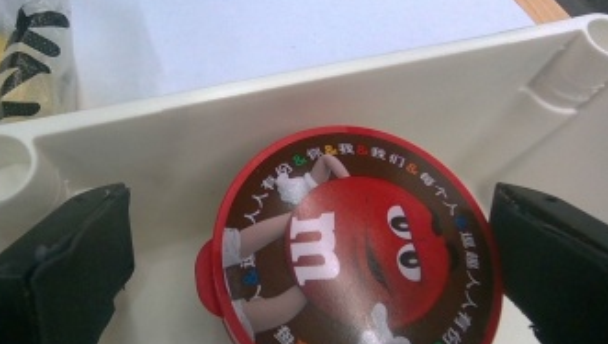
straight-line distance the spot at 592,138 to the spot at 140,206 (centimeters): 15.4
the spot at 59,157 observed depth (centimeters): 8.8
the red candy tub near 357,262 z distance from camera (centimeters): 8.4
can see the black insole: no
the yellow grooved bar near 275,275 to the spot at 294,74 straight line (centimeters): can't see any yellow grooved bar
